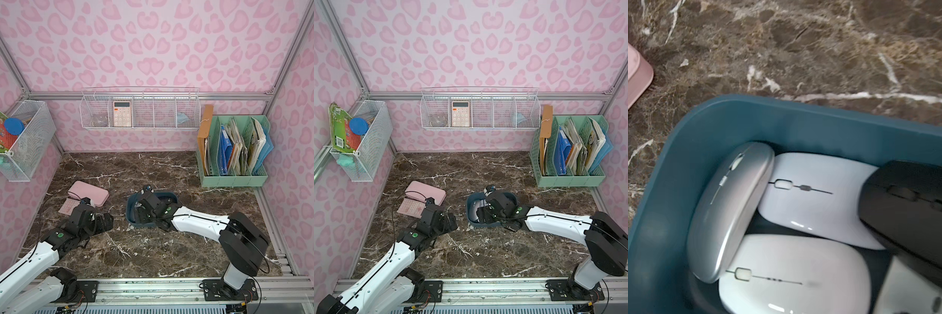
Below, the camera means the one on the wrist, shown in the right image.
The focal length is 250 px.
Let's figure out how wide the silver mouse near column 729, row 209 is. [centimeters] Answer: Roughly 4.5 centimeters.
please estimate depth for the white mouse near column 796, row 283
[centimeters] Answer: Roughly 16.7 centimeters.
